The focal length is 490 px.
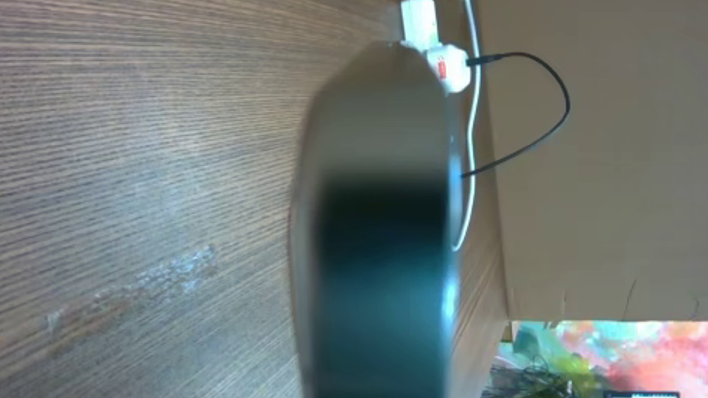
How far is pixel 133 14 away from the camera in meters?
0.23

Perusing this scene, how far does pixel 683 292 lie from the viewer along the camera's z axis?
0.81 m

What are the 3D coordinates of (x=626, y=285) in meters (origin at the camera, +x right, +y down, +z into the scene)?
(0.500, 0.158, 0.848)

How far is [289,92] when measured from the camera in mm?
333

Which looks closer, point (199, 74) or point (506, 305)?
point (199, 74)

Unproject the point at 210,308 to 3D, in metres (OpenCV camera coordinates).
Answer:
(-0.074, 0.057, 0.254)

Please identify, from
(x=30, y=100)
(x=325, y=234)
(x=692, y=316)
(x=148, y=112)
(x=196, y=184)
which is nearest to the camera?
(x=325, y=234)

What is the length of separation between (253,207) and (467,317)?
489mm

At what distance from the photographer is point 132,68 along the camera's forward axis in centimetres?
22.6

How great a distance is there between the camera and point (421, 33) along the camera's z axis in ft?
1.75

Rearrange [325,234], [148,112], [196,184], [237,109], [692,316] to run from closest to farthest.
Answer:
[325,234], [148,112], [196,184], [237,109], [692,316]

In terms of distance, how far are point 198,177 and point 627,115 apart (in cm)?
76.1

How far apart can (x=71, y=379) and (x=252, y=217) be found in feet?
0.41

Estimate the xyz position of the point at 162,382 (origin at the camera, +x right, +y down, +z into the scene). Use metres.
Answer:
(-0.088, 0.084, 0.224)

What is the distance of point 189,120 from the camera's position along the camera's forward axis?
25.3cm

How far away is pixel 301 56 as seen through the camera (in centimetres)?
34.9

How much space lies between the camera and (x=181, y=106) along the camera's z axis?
24.9 cm

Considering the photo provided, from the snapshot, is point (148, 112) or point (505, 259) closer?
point (148, 112)

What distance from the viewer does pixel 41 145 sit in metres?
0.19

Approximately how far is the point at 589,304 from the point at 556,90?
0.41 metres

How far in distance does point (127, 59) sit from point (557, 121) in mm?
765

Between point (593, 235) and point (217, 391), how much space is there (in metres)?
0.79

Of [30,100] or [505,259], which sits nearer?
[30,100]
